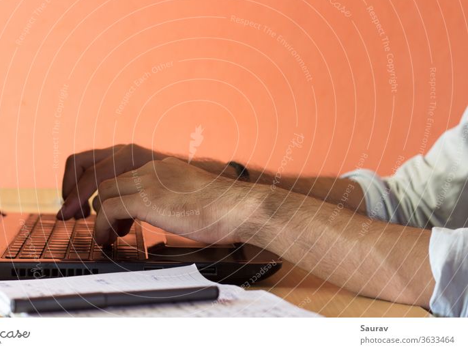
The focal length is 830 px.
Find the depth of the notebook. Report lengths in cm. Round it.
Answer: ~58 centimeters.
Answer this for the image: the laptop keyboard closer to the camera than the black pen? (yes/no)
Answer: No.
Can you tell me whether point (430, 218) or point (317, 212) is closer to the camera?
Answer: Point (317, 212).
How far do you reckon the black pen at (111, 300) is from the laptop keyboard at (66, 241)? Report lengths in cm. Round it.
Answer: ~12 centimeters.
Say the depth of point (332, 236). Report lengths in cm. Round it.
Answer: ~64 centimeters.
